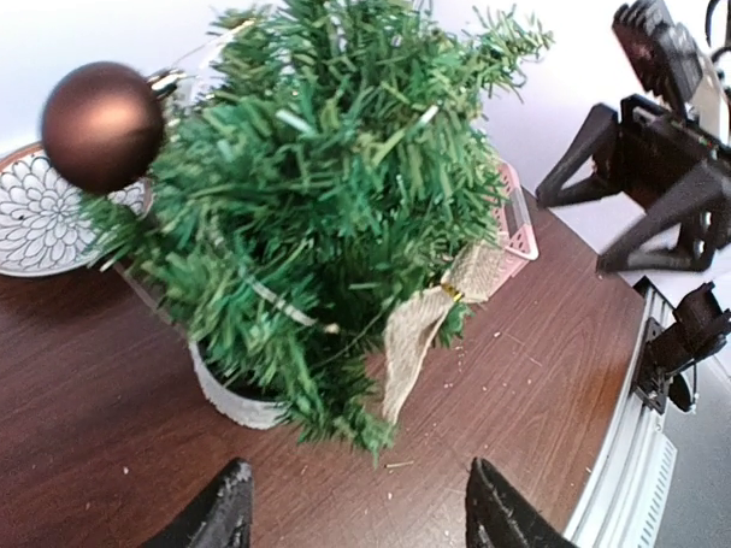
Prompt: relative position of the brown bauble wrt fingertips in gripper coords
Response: 84mm left, 88mm up, 54mm forward

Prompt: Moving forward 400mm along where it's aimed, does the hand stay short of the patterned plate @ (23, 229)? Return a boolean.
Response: false

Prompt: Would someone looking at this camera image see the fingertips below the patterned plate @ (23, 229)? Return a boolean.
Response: true

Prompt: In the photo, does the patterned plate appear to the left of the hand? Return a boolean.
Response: true

